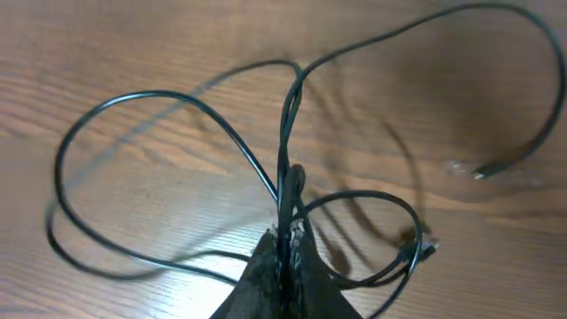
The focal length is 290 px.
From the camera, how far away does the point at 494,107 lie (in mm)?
268

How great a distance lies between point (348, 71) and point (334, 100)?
33mm

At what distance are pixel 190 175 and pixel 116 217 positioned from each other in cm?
9.6

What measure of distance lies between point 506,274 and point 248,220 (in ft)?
0.797

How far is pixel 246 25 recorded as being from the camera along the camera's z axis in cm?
30.3

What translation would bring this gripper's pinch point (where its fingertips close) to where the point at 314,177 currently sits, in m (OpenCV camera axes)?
(0.033, -0.015, 0.190)

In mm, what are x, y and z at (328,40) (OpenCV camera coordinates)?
(48, -120, 291)

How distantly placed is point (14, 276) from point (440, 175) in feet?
1.528

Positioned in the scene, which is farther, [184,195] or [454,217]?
[184,195]

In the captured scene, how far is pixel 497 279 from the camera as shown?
25.8cm

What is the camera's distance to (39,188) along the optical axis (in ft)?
1.055

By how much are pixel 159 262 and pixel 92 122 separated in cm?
17.1

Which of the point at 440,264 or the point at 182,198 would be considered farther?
the point at 182,198

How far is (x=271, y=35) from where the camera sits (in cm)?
29.9

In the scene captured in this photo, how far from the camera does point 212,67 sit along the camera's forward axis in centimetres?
30.5

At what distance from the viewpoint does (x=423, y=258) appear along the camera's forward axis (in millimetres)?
267

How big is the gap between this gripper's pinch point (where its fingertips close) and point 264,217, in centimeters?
19.6

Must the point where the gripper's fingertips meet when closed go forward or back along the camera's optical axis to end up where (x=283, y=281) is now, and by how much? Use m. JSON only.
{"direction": "back", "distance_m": 0.030}

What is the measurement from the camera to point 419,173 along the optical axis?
0.894 feet

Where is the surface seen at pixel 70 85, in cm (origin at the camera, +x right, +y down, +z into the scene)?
(-24.0, -8.3, 32.5)

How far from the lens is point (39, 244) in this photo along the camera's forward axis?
31.7cm

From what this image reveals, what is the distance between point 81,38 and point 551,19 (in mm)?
484

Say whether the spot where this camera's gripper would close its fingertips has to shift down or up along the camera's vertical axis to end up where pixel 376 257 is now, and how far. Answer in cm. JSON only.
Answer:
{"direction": "down", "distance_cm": 6.0}

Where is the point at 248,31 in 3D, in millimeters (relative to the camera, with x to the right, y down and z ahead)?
(-34, -134, 302)

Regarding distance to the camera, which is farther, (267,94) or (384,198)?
(267,94)
